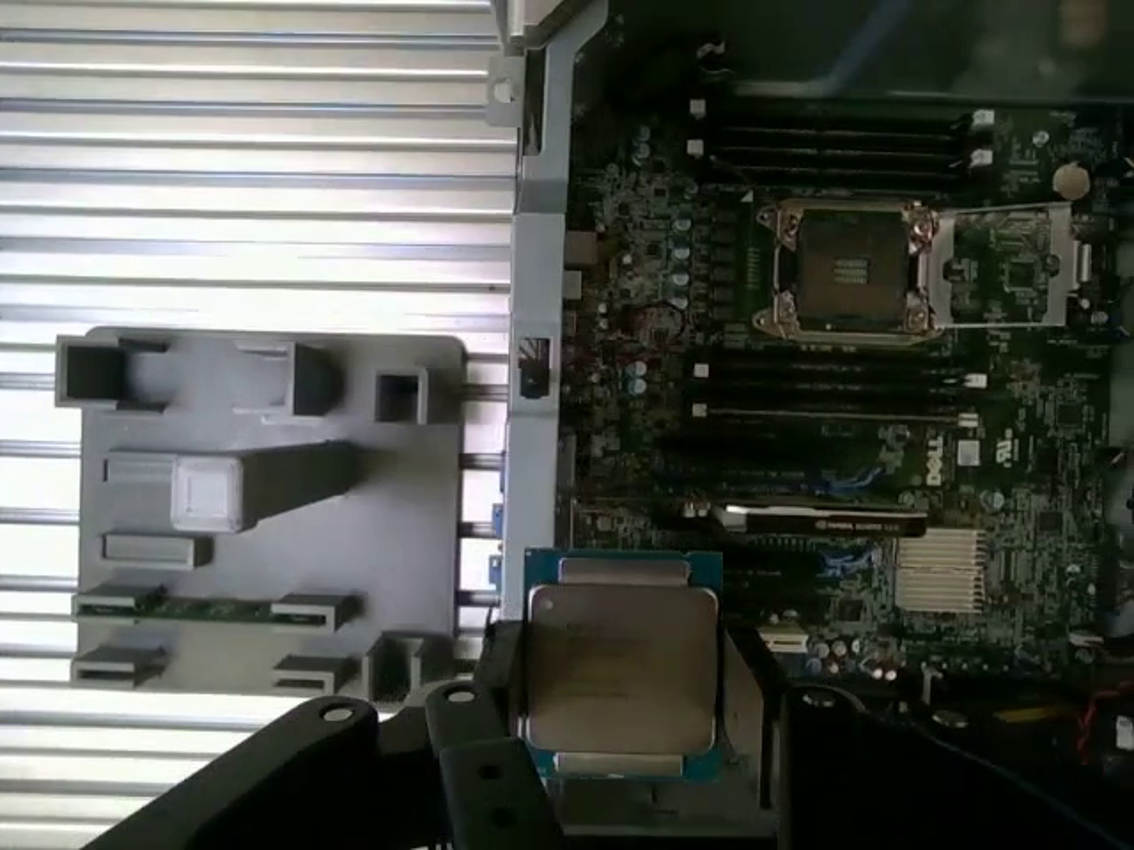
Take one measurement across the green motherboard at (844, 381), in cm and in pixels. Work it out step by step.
True span ~ 30.7 cm
Opposite edges: (838, 676), (850, 104)
Span in pixels = sqrt((850 - 838)**2 + (676 - 104)**2) = 572 px
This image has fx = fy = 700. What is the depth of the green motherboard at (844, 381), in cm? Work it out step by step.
Distance from the camera = focal length * true span / span in pixels = 700 * 30.7 / 572 = 37.6 cm
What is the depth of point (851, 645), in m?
0.378
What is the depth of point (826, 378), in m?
0.373
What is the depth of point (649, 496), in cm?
37.8
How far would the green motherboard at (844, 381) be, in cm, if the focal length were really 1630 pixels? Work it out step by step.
Distance from the camera = focal length * true span / span in pixels = 1630 * 30.7 / 572 = 87.5 cm
